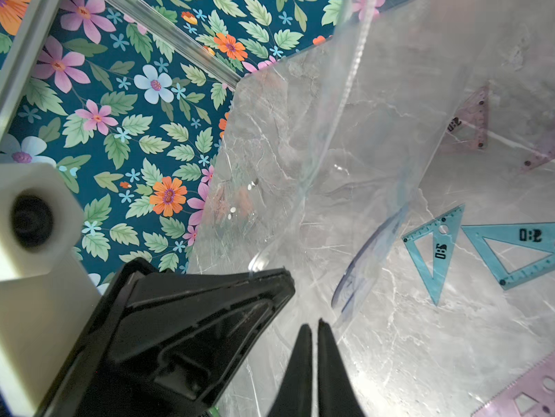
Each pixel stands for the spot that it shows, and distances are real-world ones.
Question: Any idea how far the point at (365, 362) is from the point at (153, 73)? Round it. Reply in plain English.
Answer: I'd say 77 cm.

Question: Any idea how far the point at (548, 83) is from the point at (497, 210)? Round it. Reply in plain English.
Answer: I'd say 13 cm.

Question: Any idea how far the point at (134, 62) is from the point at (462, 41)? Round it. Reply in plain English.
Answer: I'd say 71 cm.

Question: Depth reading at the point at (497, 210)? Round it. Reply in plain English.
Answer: The camera is 21 cm from the point at (497, 210).

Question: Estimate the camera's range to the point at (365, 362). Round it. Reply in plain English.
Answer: Around 28 cm.

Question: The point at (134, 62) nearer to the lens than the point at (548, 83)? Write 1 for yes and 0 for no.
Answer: 0

